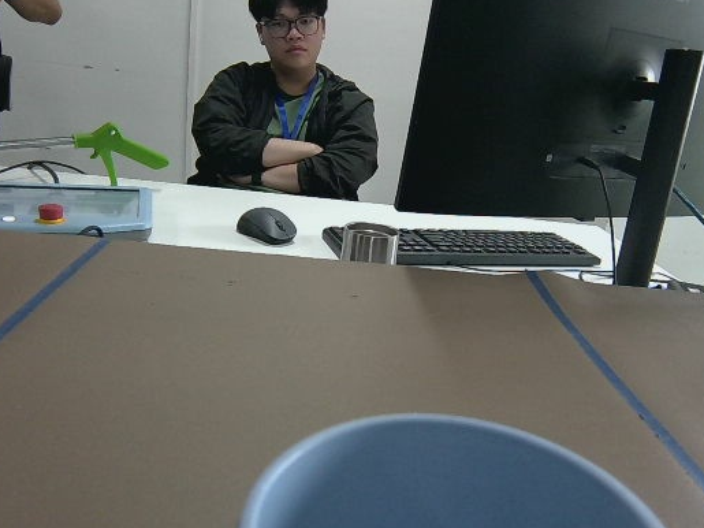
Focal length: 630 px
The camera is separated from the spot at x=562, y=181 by 28.9 inches.
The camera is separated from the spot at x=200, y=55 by 93.3 inches.
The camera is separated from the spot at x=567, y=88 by 26.8 inches.
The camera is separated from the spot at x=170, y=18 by 91.7 inches.
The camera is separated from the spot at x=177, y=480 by 11.3 inches.
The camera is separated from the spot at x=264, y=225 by 38.4 inches.
